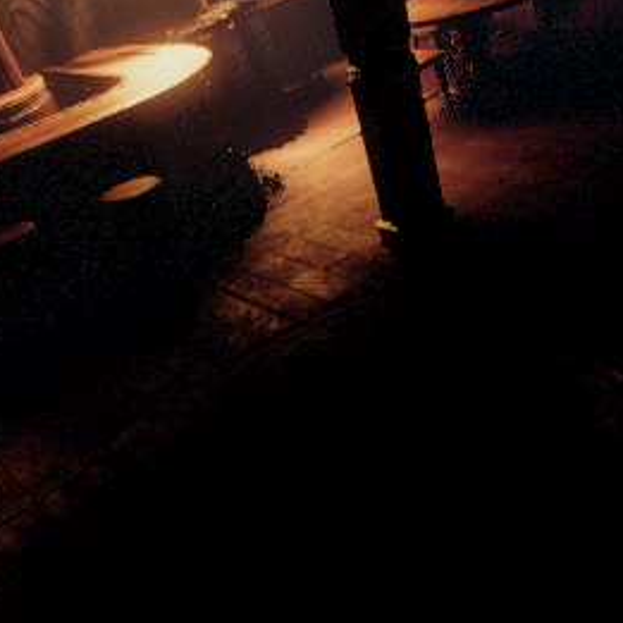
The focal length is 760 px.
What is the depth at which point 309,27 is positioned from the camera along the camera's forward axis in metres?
9.99

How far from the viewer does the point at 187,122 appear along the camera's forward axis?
6.36 meters

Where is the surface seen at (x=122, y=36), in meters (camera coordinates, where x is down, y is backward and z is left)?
(-2.64, -8.82, 1.83)

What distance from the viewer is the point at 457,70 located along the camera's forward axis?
8.44 meters

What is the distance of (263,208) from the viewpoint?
21.1 ft

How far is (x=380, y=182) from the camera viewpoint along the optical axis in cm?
483

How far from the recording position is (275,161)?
7.43m

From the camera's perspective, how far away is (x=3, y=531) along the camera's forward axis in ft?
11.7

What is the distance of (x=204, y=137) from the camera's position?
654 centimetres

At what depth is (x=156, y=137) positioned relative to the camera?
20.2ft

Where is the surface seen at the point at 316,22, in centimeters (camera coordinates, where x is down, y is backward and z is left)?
(-327, -1003, -15)
